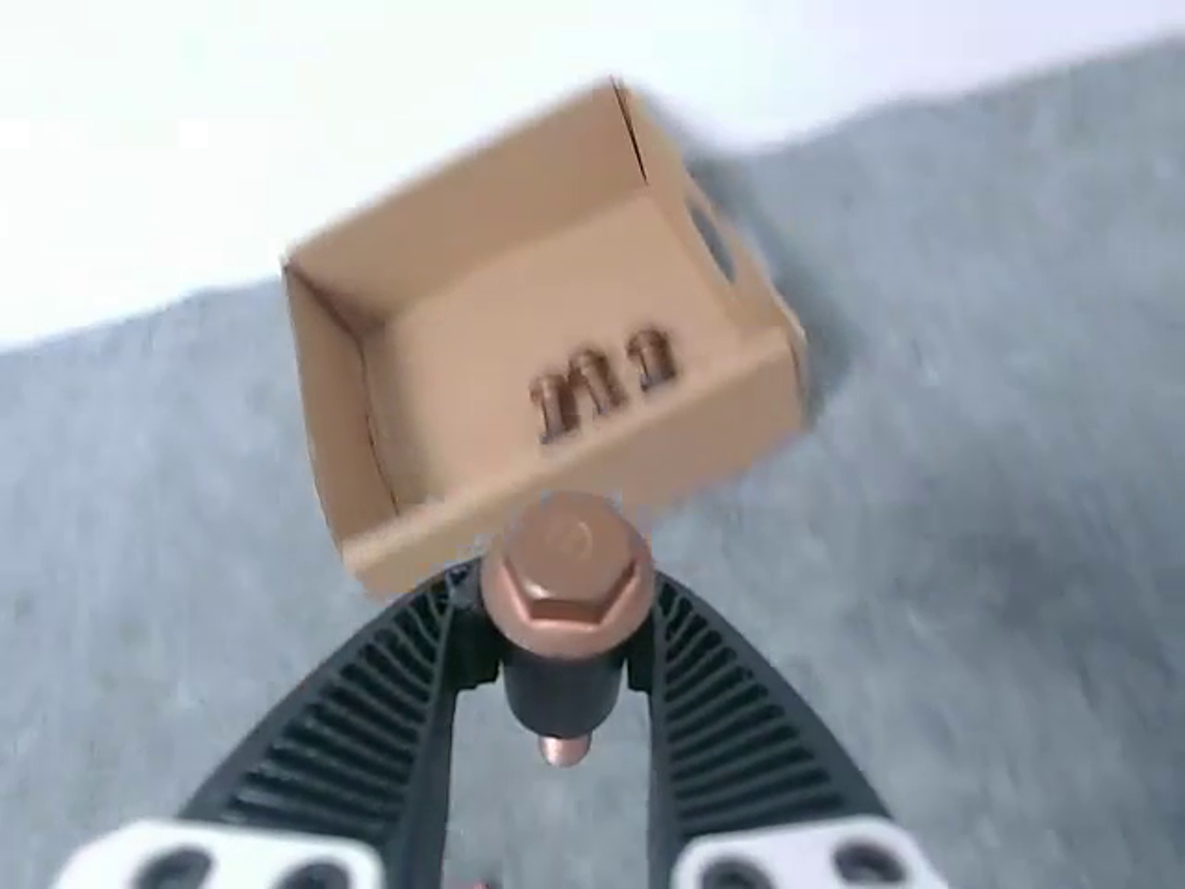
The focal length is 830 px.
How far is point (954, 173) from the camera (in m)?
0.40
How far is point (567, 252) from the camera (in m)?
0.45
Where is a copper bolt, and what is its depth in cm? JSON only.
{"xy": [589, 365], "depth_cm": 38.8}
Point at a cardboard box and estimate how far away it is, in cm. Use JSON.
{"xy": [569, 236], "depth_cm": 45.6}
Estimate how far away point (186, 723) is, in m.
0.37
